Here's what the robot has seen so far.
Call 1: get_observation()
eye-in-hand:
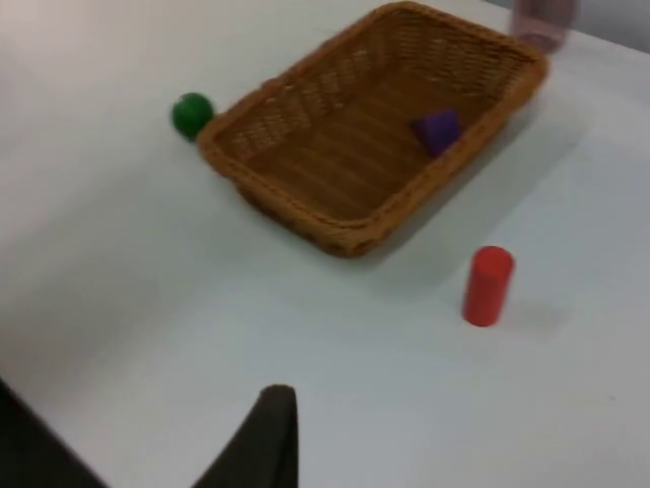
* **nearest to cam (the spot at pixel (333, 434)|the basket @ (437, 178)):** The spot at pixel (333, 434).
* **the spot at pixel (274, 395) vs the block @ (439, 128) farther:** The block @ (439, 128).
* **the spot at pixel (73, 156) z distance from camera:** 60.6 cm.
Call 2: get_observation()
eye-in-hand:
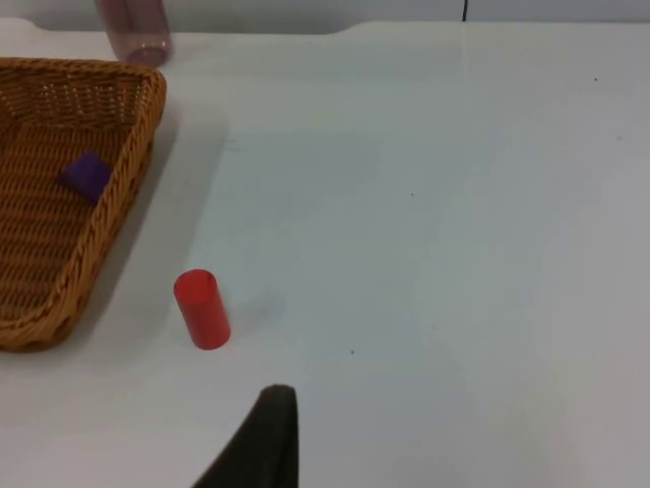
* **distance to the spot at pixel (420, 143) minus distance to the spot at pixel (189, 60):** -8.8 cm.
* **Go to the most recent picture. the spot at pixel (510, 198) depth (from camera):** 44.0 cm.
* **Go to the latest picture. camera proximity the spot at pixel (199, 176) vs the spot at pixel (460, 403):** The spot at pixel (460, 403).
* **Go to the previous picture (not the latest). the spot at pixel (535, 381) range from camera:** 42.9 cm.
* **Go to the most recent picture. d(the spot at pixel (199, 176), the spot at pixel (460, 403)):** 25.6 cm.
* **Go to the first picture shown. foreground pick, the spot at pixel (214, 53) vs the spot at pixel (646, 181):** The spot at pixel (646, 181).
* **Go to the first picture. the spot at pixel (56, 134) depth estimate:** 62.8 cm.
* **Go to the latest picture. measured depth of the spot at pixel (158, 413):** 34.5 cm.
